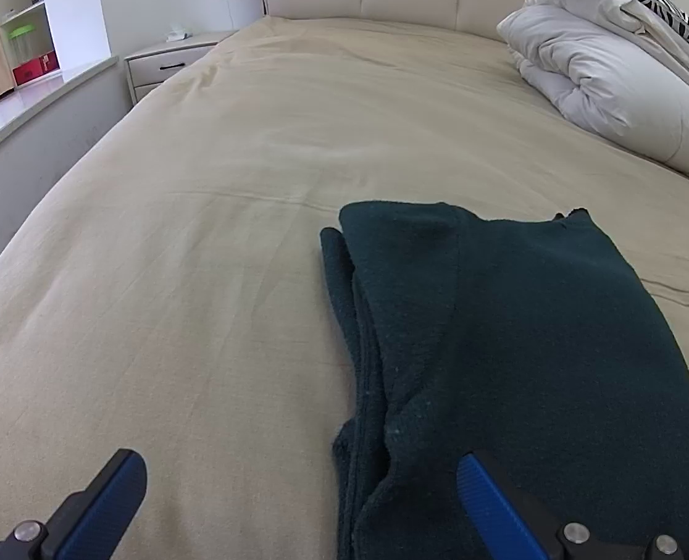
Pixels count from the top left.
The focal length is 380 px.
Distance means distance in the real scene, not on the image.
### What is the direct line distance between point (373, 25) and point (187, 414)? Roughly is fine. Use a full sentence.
The 3D distance between point (373, 25) and point (187, 414) comes to 171 centimetres.

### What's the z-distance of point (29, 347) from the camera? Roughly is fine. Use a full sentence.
Along the camera's viewing axis, point (29, 347) is 18 centimetres out.

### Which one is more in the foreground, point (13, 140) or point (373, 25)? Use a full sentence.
Of the two, point (13, 140) and point (373, 25), the one nearest the camera is point (13, 140).

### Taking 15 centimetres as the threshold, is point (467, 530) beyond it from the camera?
No.

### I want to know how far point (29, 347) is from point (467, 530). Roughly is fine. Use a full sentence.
The vector from point (29, 347) to point (467, 530) has a length of 26 centimetres.

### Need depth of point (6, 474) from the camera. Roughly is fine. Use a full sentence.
The depth at point (6, 474) is 12 centimetres.

